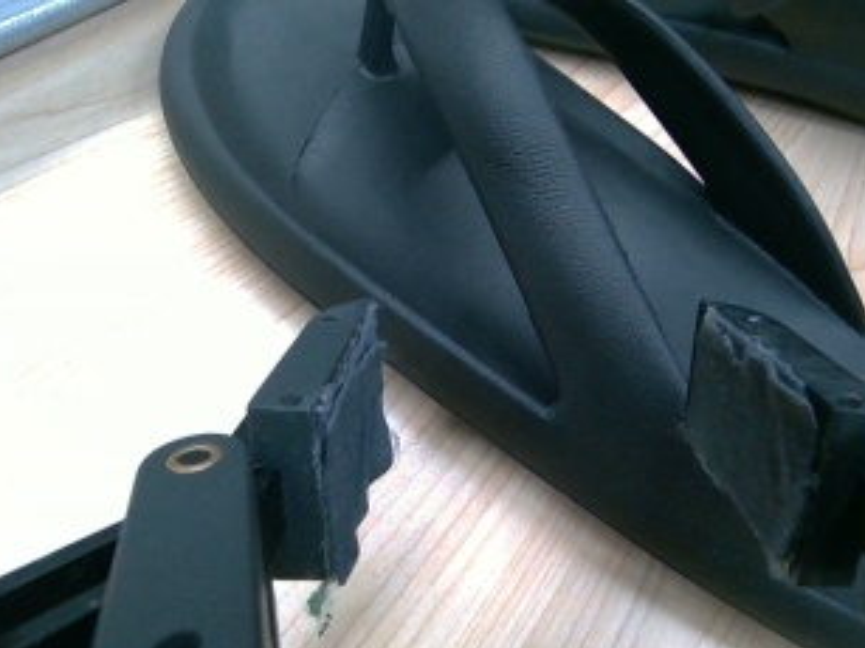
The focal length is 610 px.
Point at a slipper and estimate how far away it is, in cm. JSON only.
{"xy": [438, 187], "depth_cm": 17.3}
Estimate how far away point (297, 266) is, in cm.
16.2
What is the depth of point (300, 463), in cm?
7.2
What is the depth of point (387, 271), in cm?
15.8
